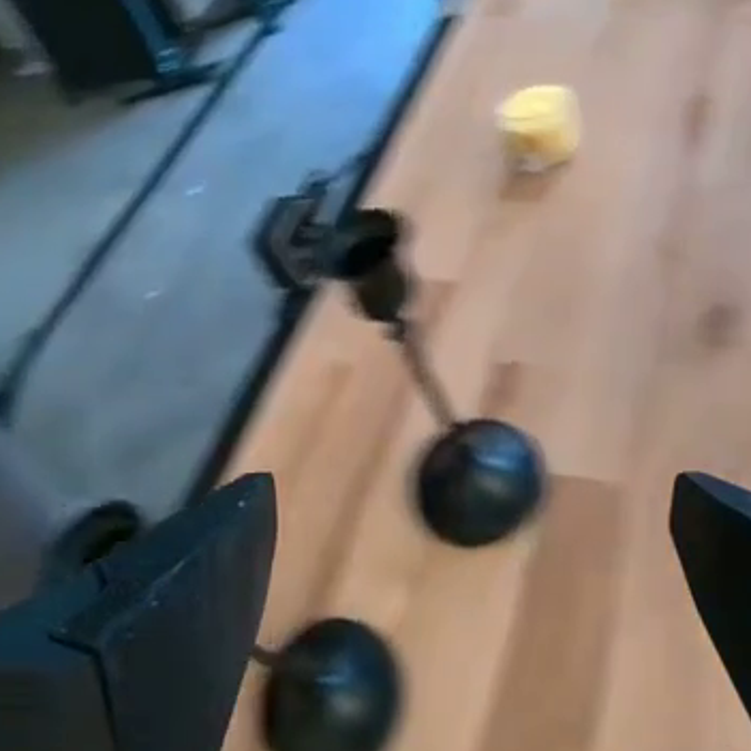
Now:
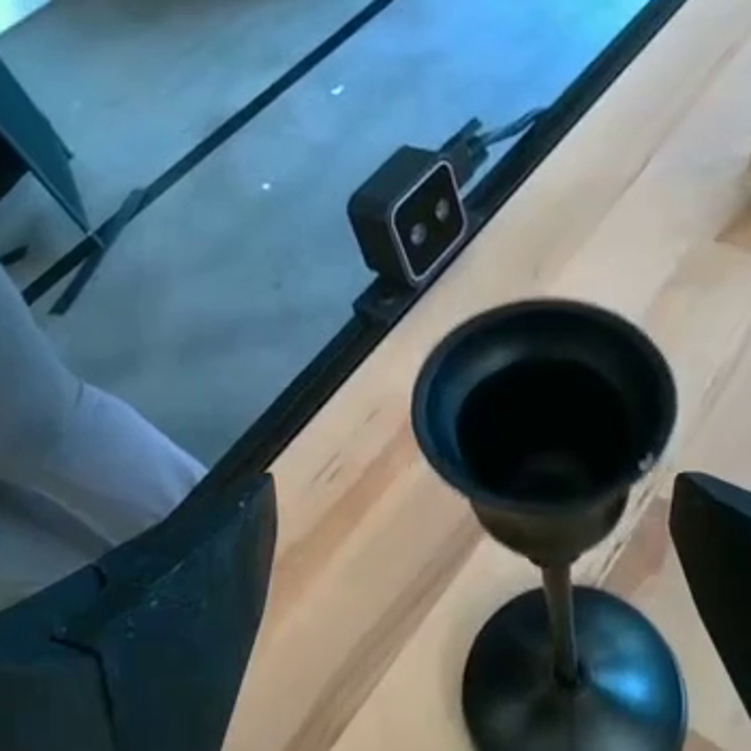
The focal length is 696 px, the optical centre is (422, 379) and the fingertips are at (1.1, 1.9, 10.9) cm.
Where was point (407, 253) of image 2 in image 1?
[298, 268]
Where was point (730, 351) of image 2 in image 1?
[523, 264]
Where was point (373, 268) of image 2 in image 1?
[282, 285]
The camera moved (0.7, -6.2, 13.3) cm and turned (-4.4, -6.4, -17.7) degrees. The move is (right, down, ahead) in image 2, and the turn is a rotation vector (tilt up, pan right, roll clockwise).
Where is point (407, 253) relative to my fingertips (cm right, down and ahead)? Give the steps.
Same point in image 1: (298, 268)
Lens distortion: small
Without the rotation = (298, 268) rotated by (4.4, 6.4, 17.7) degrees = (422, 194)
Parallax in y = 194 - 253 = -59 px
Pixels from centre = 194 - 379 = -185 px
Depth = (focal length * move down - pixels from centre * move ahead) / parallax = (696 * (-6.2) - (-185) * 13.3) / (-59) = (-4315.2 - (-2460.5)) / (-59) = -1854.7 / (-59) = 31.4 cm
Right of the camera = (x - centre x) * depth / focal length = (407 - 422) * 31.4 / 696 = -0.7 cm
Down from the camera = (y - centre y) * depth / focal length = (253 - 379) * 31.4 / 696 = -5.7 cm
From the fingertips = (right, down, depth) - fingertips = (-0.7, -5.7, 31.4) - (1.1, 1.9, 10.9) = (-1.8, -7.6, 20.5) cm
Between the fingers? no
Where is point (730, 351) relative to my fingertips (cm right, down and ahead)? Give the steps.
Same point in image 1: (523, 264)
Lens distortion: small
Without the rotation = (523, 264) rotated by (4.4, 6.4, 17.7) degrees = (645, 256)
Parallax in y = 256 - 351 = -95 px
Pixels from centre = 256 - 379 = -123 px
Depth = (focal length * move down - pixels from centre * move ahead) / parallax = (696 * (-6.2) - (-123) * 13.3) / (-95) = (-4315.2 - (-1635.9)) / (-95) = -2679.3 / (-95) = 28.2 cm
Right of the camera = (x - centre x) * depth / focal length = (730 - 422) * 28.2 / 696 = 12.5 cm
Down from the camera = (y - centre y) * depth / focal length = (351 - 379) * 28.2 / 696 = -1.1 cm
From the fingertips = (right, down, depth) - fingertips = (12.5, -1.1, 28.2) - (1.1, 1.9, 10.9) = (11.4, -3.0, 17.3) cm
Between the fingers? no
